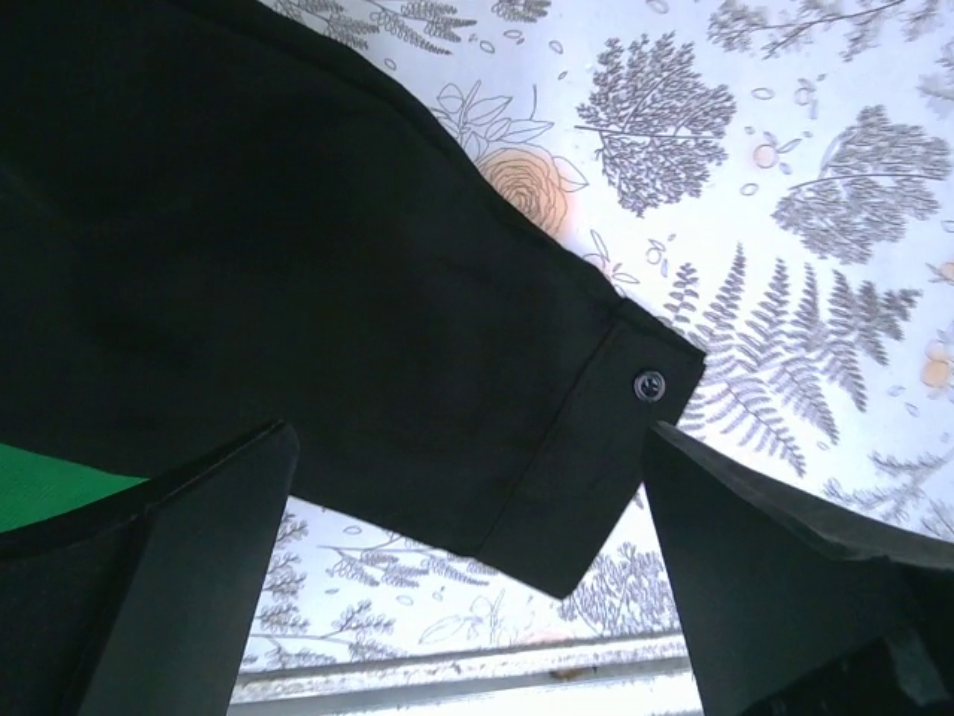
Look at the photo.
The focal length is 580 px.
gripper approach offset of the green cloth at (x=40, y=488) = 1.4 cm
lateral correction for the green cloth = Left
